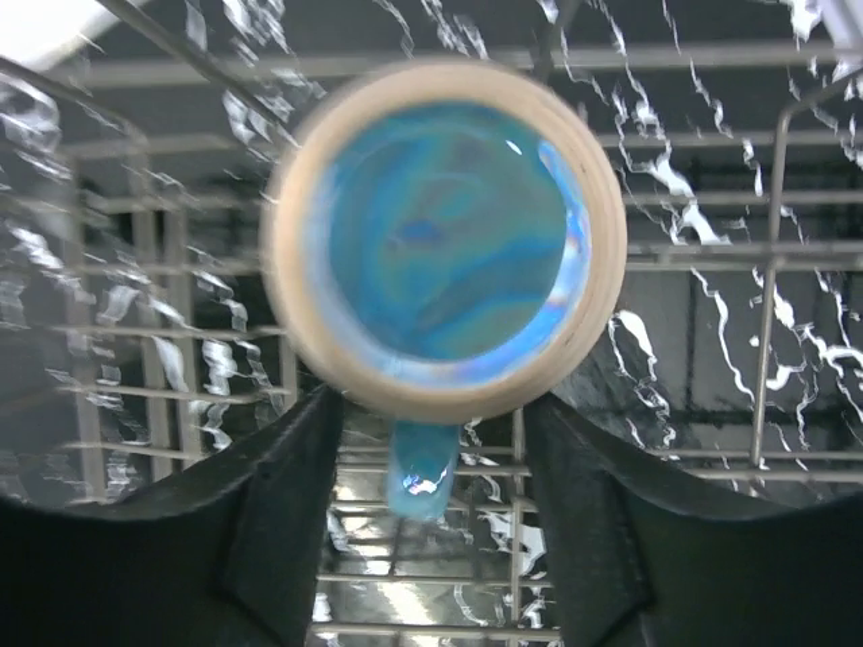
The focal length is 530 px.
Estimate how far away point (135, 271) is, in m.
0.29
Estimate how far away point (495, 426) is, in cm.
28.5
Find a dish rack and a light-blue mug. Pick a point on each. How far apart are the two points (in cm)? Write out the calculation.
Dish rack: at (169, 450), depth ≈ 30.1 cm
Light-blue mug: at (445, 228), depth ≈ 13.0 cm
Gap across the image ≈ 18.2 cm
Depth gap = 30.1 − 13.0 = 17.1 cm
Total distance = √(gap across the image² + depth gap²) = √(18.2² + 17.1²) = 25.0 cm
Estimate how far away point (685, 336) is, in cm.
27.3
